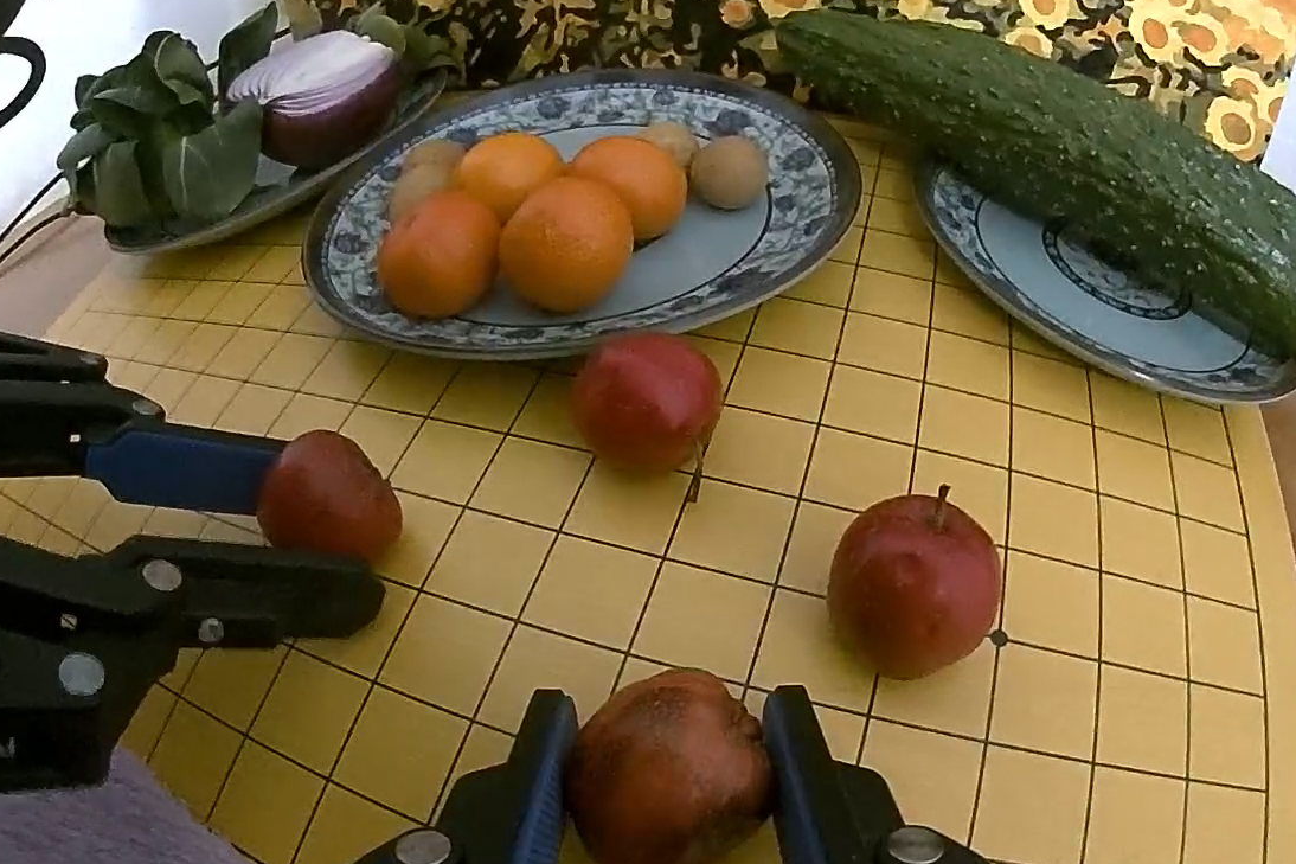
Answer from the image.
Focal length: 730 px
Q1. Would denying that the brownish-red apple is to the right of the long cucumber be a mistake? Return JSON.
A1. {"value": "no"}

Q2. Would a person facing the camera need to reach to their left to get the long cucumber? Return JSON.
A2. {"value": "yes"}

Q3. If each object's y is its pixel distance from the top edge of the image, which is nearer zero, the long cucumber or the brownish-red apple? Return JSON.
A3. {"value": "the long cucumber"}

